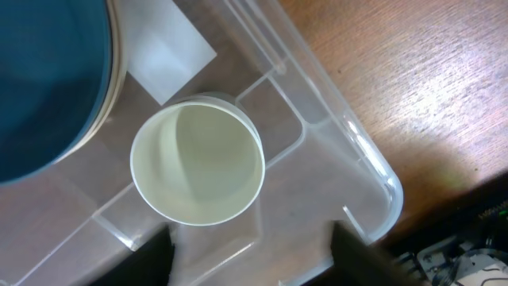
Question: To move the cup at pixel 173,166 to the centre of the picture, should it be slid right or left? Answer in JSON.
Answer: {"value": "right"}

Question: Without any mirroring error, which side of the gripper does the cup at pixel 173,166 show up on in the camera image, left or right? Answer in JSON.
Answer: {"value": "left"}

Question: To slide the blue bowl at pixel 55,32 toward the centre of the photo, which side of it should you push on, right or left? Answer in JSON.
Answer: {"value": "left"}

